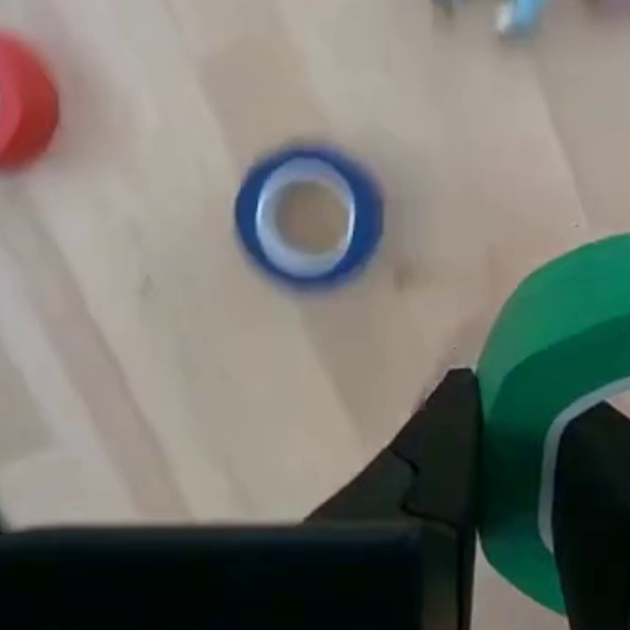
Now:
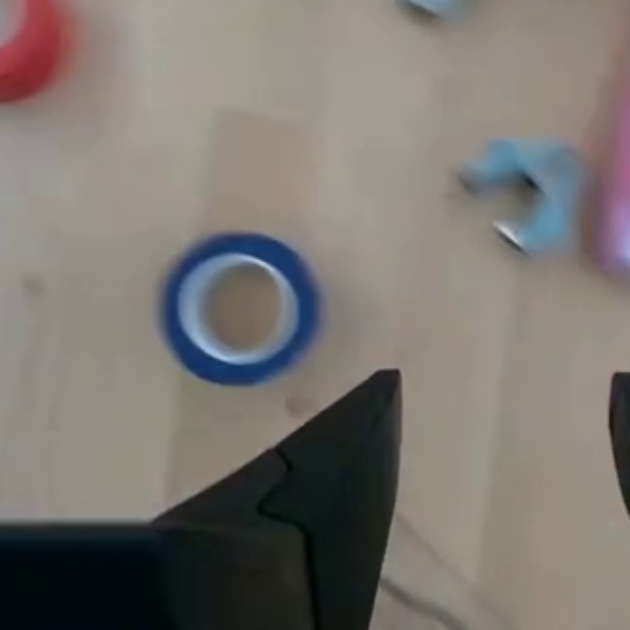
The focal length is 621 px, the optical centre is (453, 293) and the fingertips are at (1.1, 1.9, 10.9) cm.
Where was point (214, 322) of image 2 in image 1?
[296, 241]
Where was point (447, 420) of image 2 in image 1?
[538, 222]
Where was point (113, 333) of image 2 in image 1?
[228, 294]
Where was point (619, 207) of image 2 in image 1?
out of view
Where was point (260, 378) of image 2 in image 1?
[361, 268]
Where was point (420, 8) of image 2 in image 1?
out of view
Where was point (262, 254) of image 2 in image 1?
[298, 162]
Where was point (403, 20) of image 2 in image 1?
out of view
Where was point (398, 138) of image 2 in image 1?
out of view
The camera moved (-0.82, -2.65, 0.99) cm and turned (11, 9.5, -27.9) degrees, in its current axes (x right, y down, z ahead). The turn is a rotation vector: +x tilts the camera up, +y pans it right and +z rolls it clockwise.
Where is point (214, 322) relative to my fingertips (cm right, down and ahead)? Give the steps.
Match in image 1: (296, 241)
Lens distortion: small
Without the rotation = (296, 241) rotated by (-11, -9.5, 27.9) degrees = (203, 260)
Shift in y = 260 - 322 = -62 px
Pixels from centre = 260 - 293 = -33 px
Depth = (focal length * move down - pixels from centre * move ahead) / shift = (621 * (-2.65) - (-33) * 0.99) / (-62) = (-1645.65 - (-32.67)) / (-62) = -1612.98 / (-62) = 26.0 cm
Right of the camera = (x - centre x) * depth / focal length = (214 - 453) * 26.0 / 621 = -10.0 cm
Down from the camera = (y - centre y) * depth / focal length = (322 - 293) * 26.0 / 621 = 1.2 cm
From the fingertips = (right, down, depth) - fingertips = (-10.0, 1.2, 26.0) - (1.1, 1.9, 10.9) = (-11.1, -0.7, 15.1) cm
Is that point where the fingertips would close? no
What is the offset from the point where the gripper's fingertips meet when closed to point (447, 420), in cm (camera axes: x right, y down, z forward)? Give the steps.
Match in image 1: (538, 222)
Lens distortion: small
Without the rotation = (538, 222) rotated by (-11, -9.5, 27.9) degrees = (433, 360)
Shift in y = 360 - 420 = -60 px
Pixels from centre = 360 - 293 = 67 px
Depth = (focal length * move down - pixels from centre * move ahead) / shift = (621 * (-2.65) - 67 * 0.99) / (-60) = (-1645.65 - 66.33) / (-60) = -1711.98 / (-60) = 28.5 cm
Right of the camera = (x - centre x) * depth / focal length = (447 - 453) * 28.5 / 621 = -0.3 cm
Down from the camera = (y - centre y) * depth / focal length = (420 - 293) * 28.5 / 621 = 5.8 cm
From the fingertips = (right, down, depth) - fingertips = (-0.3, 5.8, 28.5) - (1.1, 1.9, 10.9) = (-1.4, 3.9, 17.6) cm
Is that point where the fingertips would close? no
